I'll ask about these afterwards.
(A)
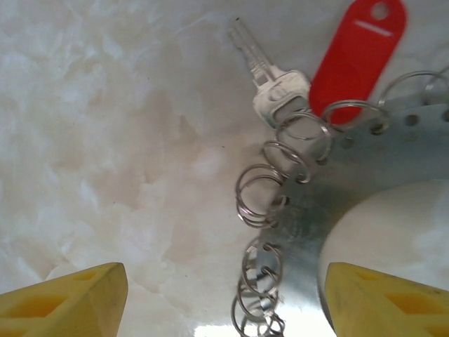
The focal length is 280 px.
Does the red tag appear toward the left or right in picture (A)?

right

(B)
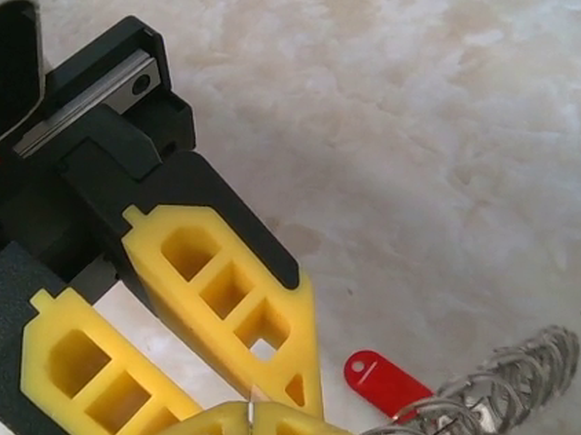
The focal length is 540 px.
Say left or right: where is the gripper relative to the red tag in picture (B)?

left

